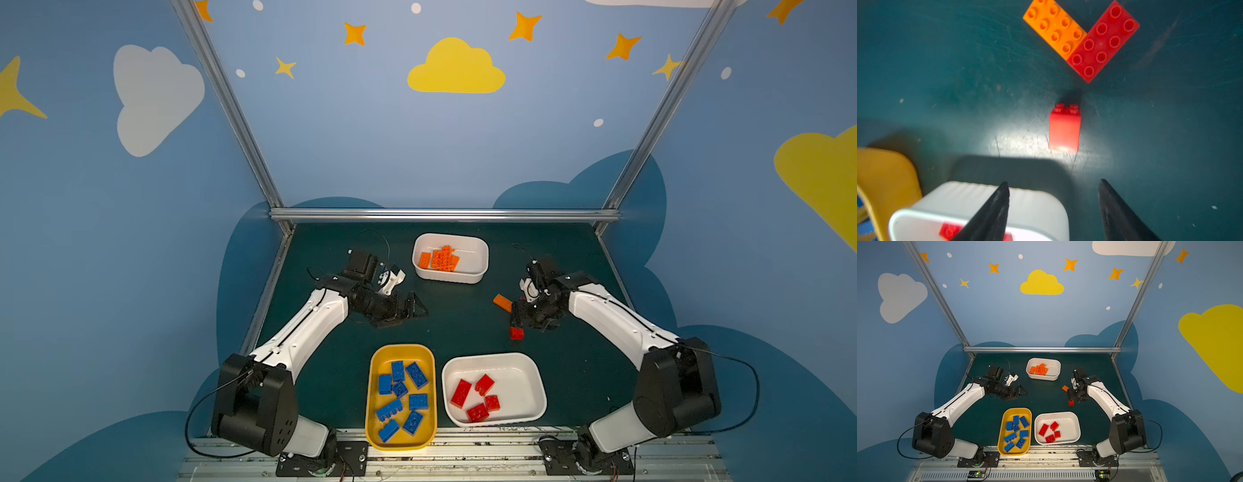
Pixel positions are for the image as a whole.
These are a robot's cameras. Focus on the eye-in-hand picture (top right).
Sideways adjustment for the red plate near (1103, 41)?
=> 5.1 centimeters right
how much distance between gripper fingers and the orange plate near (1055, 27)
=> 13.7 centimeters
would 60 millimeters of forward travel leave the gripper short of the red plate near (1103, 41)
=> yes
